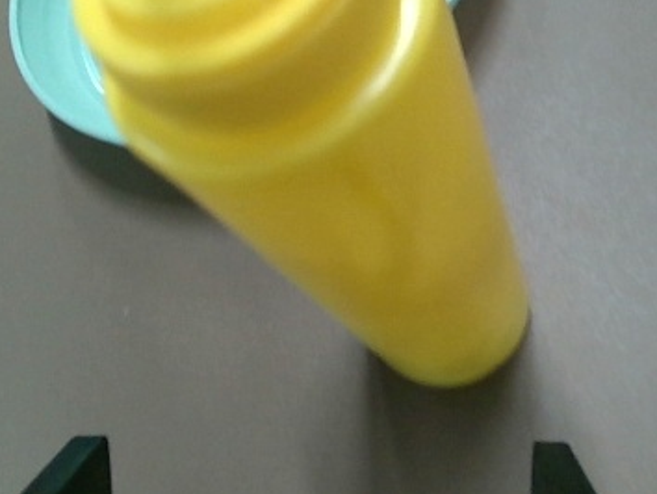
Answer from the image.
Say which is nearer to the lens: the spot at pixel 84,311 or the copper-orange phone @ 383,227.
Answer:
not in frame
How far from the camera would you say the spot at pixel 386,329 is?
Answer:
6in
